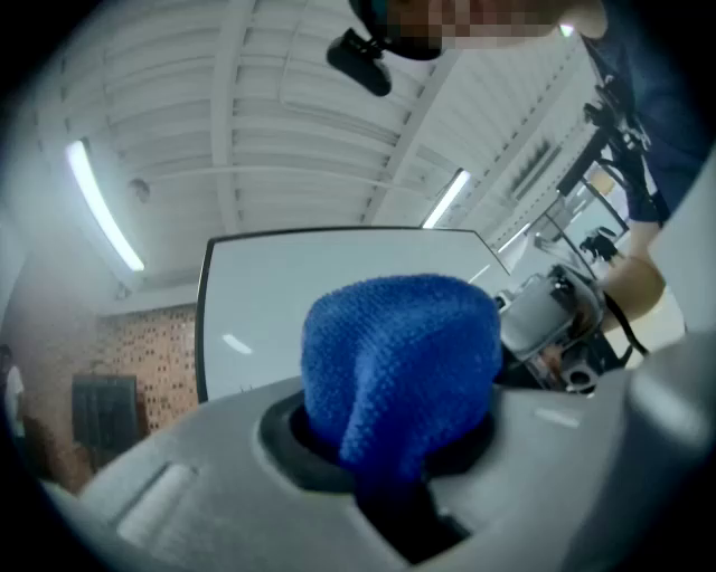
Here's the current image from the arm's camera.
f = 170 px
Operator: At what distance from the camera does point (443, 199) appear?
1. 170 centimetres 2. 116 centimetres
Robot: 1
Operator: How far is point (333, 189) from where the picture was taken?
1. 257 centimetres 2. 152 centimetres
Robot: 2
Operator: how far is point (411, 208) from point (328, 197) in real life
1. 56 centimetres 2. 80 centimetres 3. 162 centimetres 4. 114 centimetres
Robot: 4
